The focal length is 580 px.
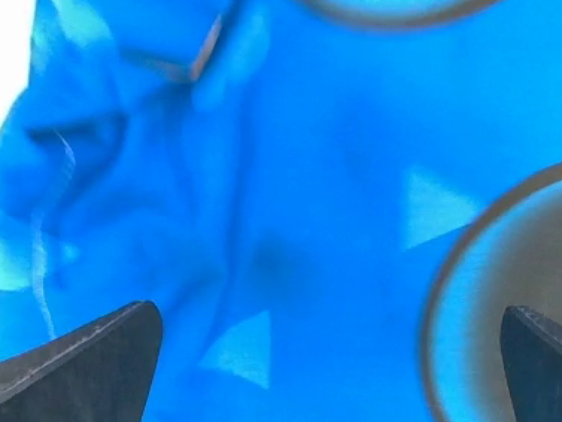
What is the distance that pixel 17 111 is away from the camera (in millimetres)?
211

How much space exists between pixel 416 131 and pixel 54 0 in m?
0.130

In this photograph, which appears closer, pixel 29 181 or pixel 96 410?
pixel 96 410

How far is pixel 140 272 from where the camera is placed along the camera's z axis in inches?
8.71

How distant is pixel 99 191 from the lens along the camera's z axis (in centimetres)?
21.6

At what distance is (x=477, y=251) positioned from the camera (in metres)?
0.222

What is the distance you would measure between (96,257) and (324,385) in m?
0.100

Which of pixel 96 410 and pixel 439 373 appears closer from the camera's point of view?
pixel 96 410

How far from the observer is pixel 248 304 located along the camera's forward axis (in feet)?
0.737

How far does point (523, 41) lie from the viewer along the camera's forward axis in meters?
0.208

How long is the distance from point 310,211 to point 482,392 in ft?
0.353

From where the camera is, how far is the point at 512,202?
219 millimetres

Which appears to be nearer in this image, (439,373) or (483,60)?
(483,60)

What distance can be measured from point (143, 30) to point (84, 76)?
26 millimetres

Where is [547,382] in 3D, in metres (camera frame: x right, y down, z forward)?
(0.052, 0.034, 0.107)

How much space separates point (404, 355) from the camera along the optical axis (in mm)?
229

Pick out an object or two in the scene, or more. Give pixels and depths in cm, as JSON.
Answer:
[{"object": "placemat", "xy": [330, 181], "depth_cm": 21.6}]

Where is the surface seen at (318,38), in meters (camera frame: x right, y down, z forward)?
(0.013, -0.060, 0.207)
